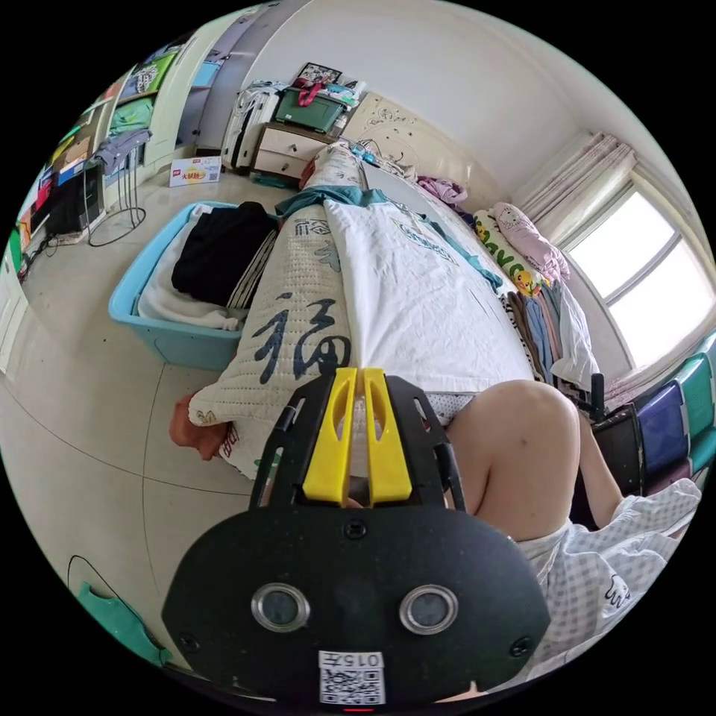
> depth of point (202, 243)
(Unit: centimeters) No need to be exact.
I'd say 42 centimeters.
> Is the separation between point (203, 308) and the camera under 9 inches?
no
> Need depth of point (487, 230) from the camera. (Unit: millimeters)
I'd estimate 1446 millimeters.
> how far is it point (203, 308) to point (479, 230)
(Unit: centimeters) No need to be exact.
approx 212 centimeters
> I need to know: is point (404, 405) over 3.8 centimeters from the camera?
yes
